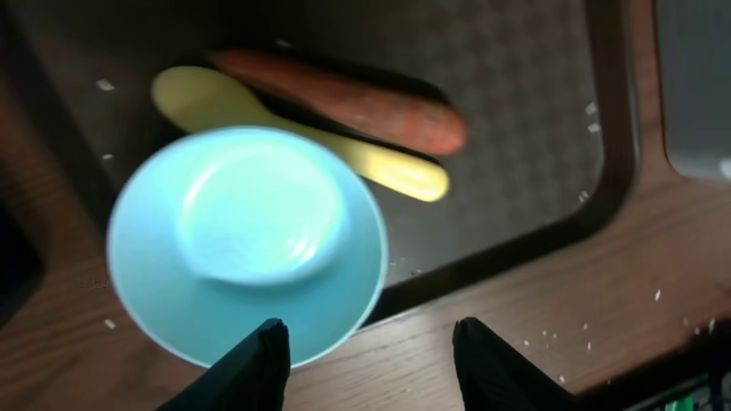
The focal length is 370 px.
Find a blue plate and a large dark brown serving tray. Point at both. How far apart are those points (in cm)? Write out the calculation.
Blue plate: pixel (247, 234), depth: about 20.8 cm
Large dark brown serving tray: pixel (521, 58), depth: about 20.6 cm
Difference across the image: about 18.2 cm
Depth difference = 20.8 - 20.6 = 0.2 cm
Straight-line distance = sqrt(difference across the image^2 + depth difference^2) = sqrt(18.2^2 + 0.2^2) = 18.2 cm
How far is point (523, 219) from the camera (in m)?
0.234
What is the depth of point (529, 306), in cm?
25.6
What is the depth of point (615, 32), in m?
0.205
